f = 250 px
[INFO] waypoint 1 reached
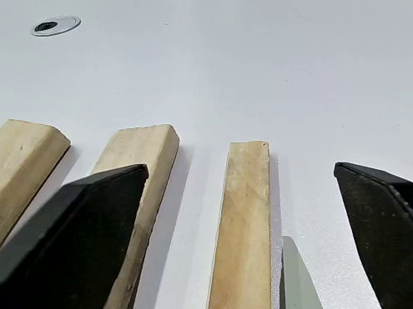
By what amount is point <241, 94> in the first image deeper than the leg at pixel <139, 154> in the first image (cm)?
6 centimeters

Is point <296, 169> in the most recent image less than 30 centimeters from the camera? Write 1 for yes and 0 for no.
1

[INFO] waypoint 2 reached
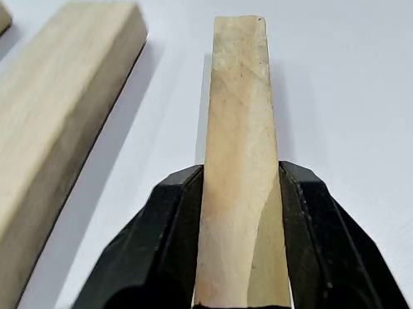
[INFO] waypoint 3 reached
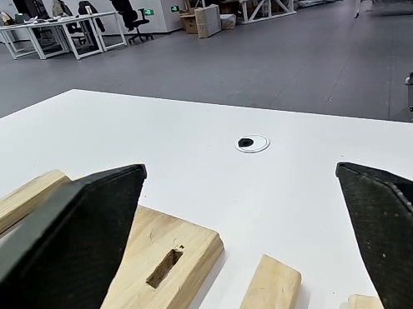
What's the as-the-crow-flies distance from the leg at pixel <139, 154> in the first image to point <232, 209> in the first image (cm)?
6 centimeters

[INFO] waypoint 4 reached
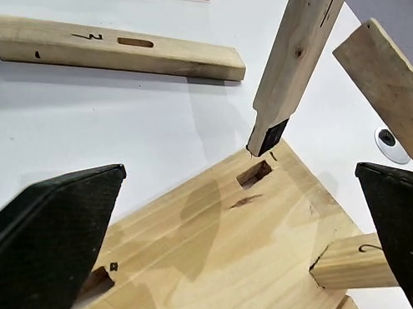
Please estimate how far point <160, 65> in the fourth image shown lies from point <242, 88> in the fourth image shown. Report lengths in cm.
10 centimeters

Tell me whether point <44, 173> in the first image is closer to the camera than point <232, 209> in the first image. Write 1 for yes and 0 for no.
0

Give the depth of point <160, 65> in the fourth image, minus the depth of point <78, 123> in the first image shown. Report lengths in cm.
6 centimeters

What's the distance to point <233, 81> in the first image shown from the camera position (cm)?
22 centimeters

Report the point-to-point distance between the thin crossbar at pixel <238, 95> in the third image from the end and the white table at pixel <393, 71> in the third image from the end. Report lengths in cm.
9 centimeters

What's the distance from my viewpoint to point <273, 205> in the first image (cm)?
14 centimeters

